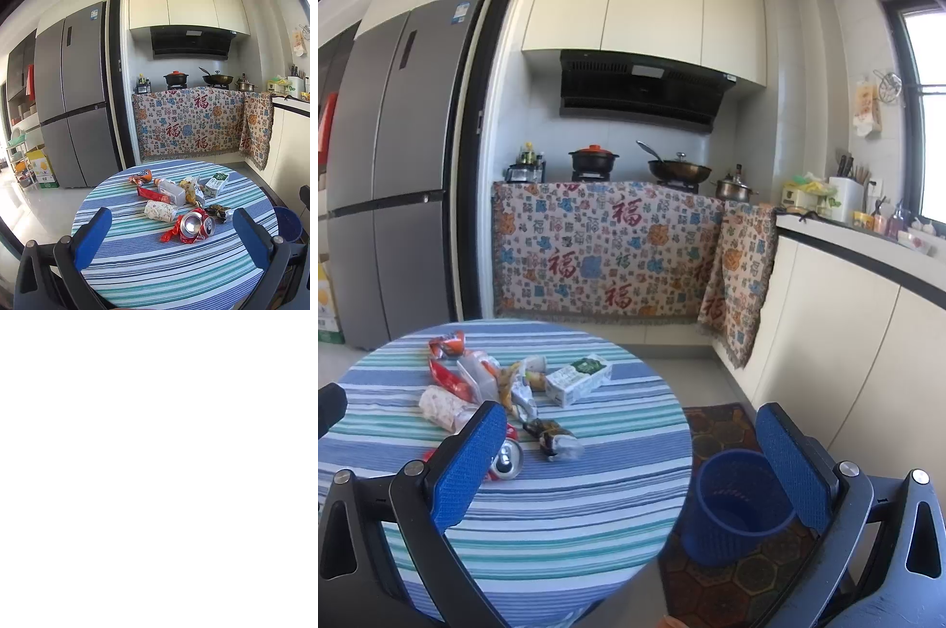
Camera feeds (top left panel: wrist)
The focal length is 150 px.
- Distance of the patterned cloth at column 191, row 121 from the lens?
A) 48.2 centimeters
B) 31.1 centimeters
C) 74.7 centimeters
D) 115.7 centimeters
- D)
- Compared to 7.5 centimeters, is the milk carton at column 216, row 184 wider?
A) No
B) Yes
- A)
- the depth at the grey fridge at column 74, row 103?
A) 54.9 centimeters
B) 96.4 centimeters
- B)
